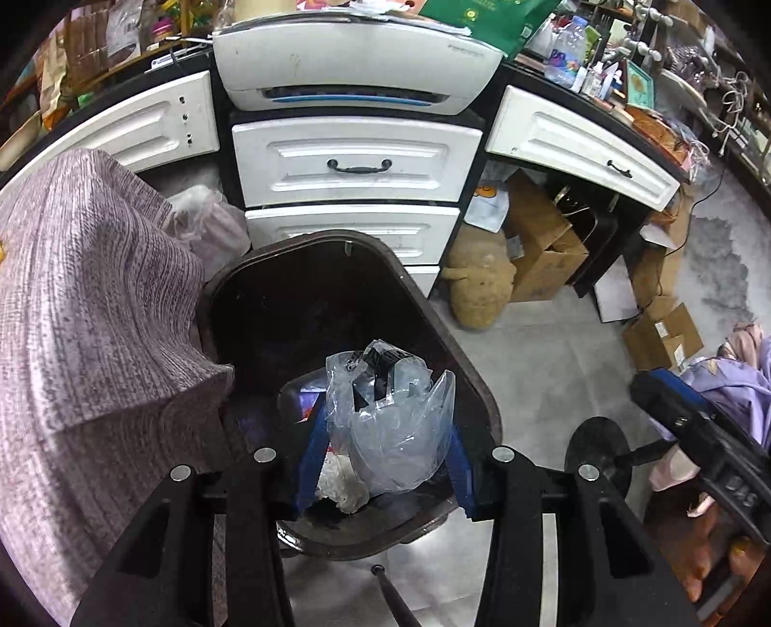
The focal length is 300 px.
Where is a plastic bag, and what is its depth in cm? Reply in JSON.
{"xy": [386, 416], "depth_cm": 9.5}
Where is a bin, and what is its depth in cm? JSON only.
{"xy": [303, 299], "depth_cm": 36.5}
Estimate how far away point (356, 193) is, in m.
0.511
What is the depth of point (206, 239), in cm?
46.8
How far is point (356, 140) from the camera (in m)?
0.417
